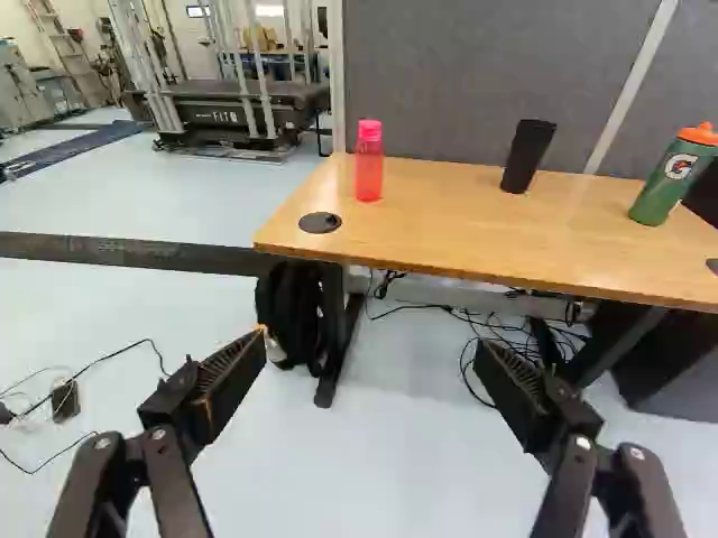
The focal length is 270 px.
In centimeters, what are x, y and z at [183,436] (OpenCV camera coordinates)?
(-7.5, 6.4, 10.7)

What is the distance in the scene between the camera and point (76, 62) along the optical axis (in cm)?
429.9

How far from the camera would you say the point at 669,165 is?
52.9cm

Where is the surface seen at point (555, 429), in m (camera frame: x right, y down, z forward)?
(0.078, 0.062, 0.110)

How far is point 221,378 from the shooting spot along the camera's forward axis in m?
0.13

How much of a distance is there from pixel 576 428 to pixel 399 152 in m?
0.98

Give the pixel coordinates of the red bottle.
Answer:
[369,173]

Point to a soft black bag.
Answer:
[290, 314]

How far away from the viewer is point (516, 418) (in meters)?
0.13

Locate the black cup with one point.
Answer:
(527, 155)

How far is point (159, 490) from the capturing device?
8.3 cm

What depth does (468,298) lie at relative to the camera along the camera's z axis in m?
1.31

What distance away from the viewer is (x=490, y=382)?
15.9cm

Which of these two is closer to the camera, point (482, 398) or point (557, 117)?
point (557, 117)

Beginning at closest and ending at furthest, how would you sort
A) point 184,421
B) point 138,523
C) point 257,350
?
1. point 184,421
2. point 257,350
3. point 138,523

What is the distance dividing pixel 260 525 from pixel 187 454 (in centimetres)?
89.5

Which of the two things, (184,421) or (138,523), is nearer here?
(184,421)

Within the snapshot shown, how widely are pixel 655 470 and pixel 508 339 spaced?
1.25m

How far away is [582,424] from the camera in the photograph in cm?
10.8

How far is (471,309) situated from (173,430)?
1.36 metres
